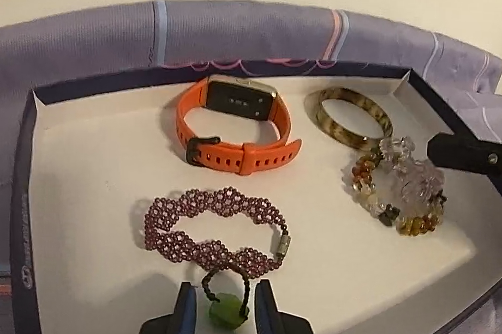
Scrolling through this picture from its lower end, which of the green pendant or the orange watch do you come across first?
the green pendant
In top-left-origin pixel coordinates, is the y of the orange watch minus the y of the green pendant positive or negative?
negative
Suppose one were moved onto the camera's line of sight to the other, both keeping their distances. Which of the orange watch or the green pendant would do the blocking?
the green pendant
